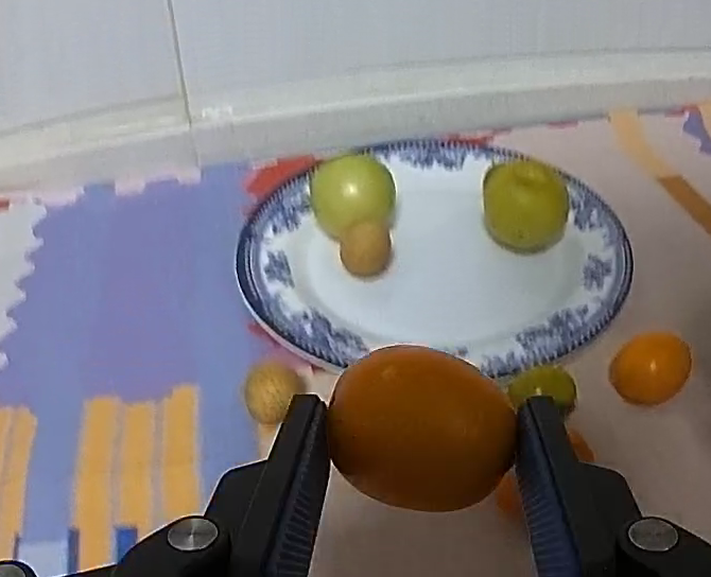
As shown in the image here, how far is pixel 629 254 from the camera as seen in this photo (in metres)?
0.337

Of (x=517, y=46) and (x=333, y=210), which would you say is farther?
(x=517, y=46)

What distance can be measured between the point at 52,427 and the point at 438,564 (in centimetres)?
19.0

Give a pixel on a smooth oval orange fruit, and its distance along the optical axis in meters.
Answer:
(421, 442), 0.112 meters

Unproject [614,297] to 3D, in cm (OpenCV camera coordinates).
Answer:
(13.1, 0.6, 31.2)

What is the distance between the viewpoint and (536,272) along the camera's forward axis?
348mm

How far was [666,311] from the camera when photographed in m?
0.317

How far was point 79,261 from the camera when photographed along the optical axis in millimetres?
386

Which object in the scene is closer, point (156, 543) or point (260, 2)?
point (156, 543)

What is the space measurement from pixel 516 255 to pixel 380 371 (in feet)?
0.854

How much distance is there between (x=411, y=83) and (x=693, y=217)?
8.51 inches

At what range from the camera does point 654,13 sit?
0.434 m

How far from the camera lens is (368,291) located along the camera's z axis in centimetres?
34.6

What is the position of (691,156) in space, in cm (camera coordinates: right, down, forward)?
(25.3, -9.9, 44.0)

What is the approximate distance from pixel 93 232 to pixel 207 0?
16.8cm

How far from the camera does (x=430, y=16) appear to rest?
41.5 centimetres

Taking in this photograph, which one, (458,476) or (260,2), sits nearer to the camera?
(458,476)

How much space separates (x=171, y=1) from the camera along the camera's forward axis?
381mm
